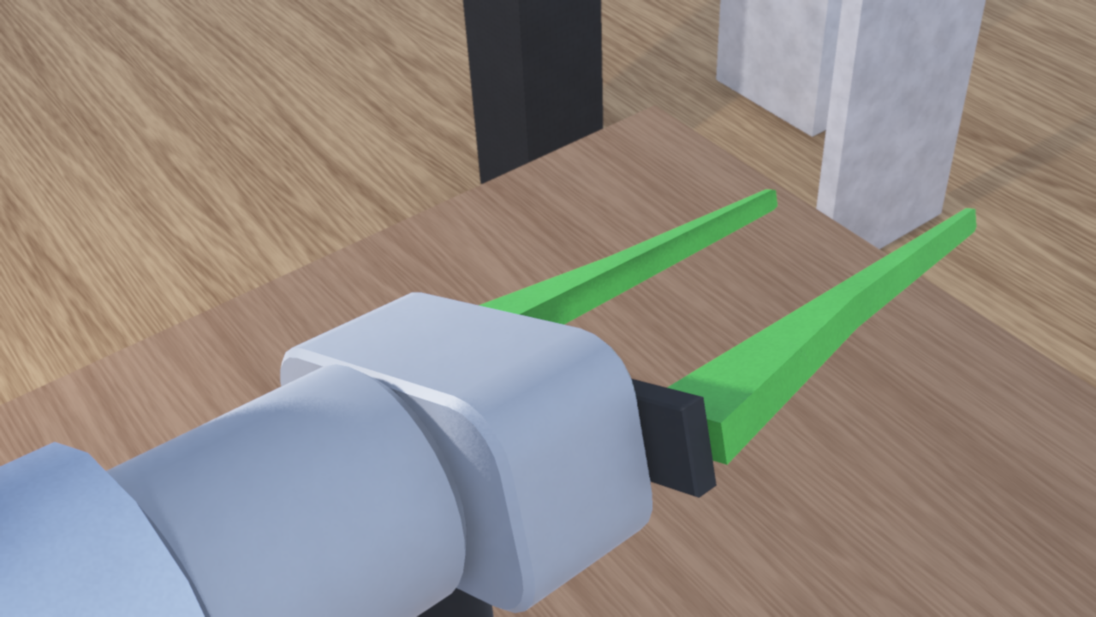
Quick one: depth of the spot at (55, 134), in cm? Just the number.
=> 231.7
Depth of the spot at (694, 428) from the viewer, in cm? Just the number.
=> 22.2
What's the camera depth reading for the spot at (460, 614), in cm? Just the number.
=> 43.2
